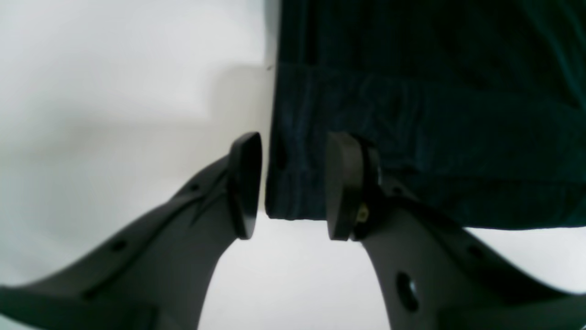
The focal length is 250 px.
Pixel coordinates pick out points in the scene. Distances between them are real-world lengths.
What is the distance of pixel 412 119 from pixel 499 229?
98mm

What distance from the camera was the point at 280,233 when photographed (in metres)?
0.160

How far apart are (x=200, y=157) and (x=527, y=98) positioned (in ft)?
0.724

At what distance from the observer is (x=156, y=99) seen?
15.3 cm

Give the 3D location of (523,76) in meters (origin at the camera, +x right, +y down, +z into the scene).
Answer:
(0.154, -0.062, 0.167)

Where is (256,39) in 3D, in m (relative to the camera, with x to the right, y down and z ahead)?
(-0.026, -0.079, 0.154)

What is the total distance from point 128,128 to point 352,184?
145mm

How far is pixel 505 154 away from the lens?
16.5cm

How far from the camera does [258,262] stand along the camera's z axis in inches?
6.32

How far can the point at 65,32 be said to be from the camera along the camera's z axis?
0.149 meters

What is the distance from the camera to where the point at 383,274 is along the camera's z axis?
0.086 m

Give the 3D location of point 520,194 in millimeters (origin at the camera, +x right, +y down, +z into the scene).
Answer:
(151, 18, 167)

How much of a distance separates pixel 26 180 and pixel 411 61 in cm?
25.6

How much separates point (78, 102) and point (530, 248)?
31.5 centimetres

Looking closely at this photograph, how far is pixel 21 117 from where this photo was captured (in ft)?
0.492

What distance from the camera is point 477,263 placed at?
2.19 inches

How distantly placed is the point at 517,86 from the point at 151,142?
243 mm

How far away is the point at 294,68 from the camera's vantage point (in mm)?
141
